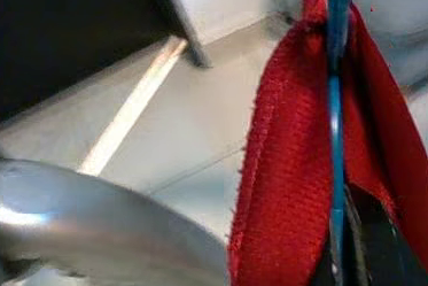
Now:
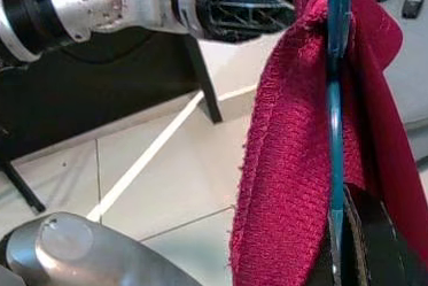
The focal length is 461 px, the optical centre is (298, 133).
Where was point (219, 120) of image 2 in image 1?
[204, 65]
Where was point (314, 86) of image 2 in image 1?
moved
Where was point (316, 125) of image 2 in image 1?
moved
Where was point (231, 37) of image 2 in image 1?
moved
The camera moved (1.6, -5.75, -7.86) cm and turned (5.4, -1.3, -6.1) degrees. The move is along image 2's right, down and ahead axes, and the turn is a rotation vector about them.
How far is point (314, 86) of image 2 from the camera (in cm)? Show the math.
Same point in image 1: it moved, so can't triangulate
Estimated depth: about 10.9 cm
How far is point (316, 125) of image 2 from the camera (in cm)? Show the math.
Same point in image 1: it moved, so can't triangulate
Estimated depth: about 10.4 cm
